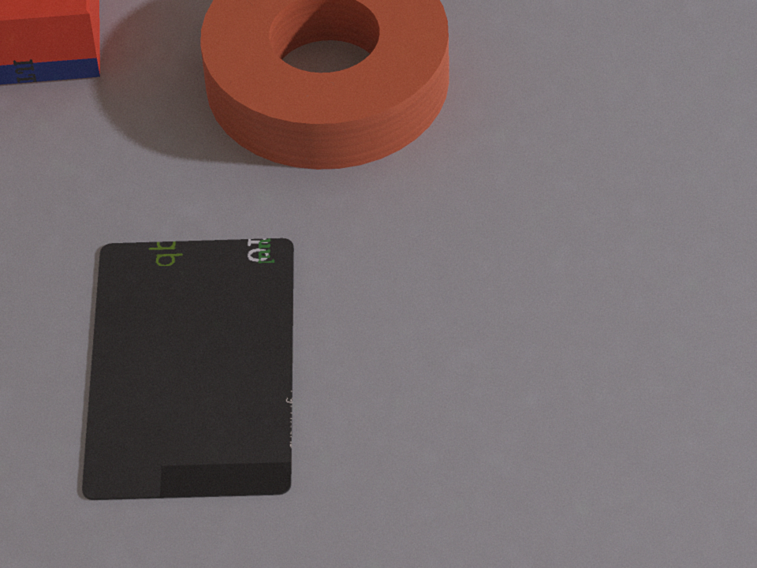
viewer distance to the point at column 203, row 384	66cm
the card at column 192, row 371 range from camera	66cm
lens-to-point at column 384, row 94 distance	70cm
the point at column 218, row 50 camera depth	71cm
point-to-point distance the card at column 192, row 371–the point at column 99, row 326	3cm
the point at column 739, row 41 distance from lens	73cm
